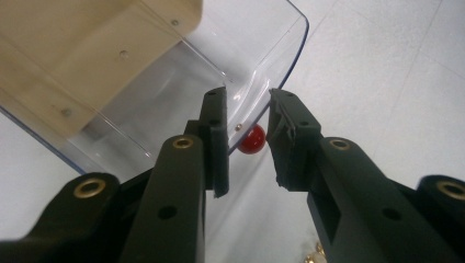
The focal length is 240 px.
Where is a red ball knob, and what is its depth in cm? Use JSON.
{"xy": [252, 145], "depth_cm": 16.0}
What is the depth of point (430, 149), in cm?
18.8
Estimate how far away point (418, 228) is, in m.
0.050
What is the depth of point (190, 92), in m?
0.173
